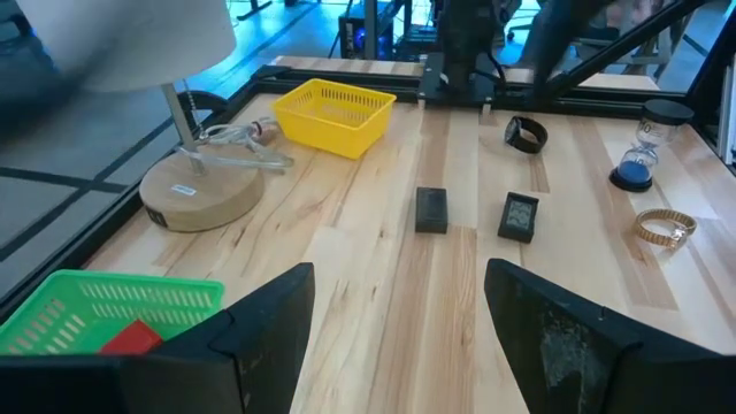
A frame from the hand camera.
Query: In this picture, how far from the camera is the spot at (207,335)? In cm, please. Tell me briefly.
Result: About 6.3cm.
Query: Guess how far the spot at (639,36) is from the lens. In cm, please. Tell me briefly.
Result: Roughly 50.8cm from the viewpoint.
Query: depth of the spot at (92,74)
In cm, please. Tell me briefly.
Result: Approximately 30.1cm.
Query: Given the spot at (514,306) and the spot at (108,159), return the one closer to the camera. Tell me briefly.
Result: The spot at (514,306).
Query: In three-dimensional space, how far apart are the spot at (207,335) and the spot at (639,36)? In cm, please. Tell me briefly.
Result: Best guess: 65.4cm.
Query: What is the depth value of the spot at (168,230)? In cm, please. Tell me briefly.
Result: About 42.6cm from the camera.
